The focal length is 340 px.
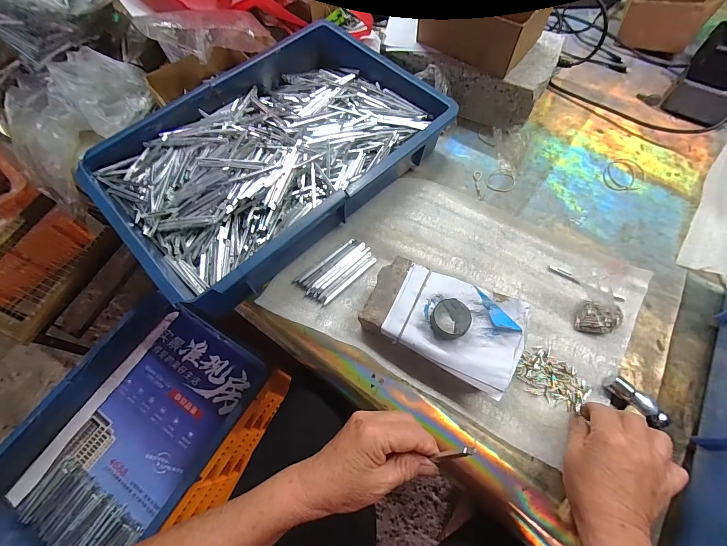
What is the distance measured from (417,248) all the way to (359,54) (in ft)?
1.02

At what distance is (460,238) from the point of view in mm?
441

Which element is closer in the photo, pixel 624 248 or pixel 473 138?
pixel 624 248

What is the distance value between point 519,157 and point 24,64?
0.81m

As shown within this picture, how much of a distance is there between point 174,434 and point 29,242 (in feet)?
2.11

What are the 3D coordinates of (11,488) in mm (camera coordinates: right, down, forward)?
(-556, 340, 535)

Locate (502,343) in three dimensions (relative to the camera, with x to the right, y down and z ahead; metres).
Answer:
(0.143, 0.073, 0.353)

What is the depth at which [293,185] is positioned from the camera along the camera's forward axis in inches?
17.31

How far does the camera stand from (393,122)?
0.47m

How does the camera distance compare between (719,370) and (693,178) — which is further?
(693,178)

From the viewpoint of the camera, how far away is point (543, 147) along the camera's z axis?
0.51m

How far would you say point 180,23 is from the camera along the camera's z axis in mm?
453

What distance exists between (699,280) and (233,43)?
70.1cm

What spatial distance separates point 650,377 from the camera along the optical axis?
376mm

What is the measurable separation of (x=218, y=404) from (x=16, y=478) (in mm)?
313

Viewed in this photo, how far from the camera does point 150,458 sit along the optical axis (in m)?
0.57

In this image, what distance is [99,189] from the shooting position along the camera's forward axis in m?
0.40

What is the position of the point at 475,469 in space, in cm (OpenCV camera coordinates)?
(11.5, 20.3, 35.5)

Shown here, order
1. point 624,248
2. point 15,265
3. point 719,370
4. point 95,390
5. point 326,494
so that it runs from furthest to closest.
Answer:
1. point 15,265
2. point 95,390
3. point 624,248
4. point 719,370
5. point 326,494

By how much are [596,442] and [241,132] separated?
1.712 ft

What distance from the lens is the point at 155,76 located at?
0.50 metres

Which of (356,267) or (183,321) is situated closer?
(356,267)

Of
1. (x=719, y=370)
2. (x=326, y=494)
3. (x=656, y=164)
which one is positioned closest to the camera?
(x=326, y=494)
